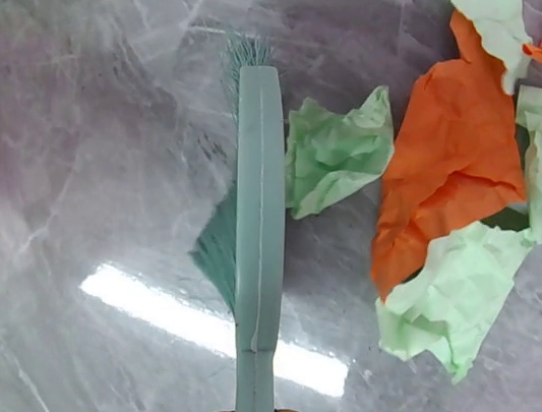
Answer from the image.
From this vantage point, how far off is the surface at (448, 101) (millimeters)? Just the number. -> 166
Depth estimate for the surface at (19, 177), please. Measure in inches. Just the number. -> 8.8
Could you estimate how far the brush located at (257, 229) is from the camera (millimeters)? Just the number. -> 78
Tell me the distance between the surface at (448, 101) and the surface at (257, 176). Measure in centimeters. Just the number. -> 12.3
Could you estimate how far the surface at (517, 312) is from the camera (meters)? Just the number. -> 0.184
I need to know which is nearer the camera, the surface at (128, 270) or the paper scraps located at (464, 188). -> paper scraps located at (464, 188)
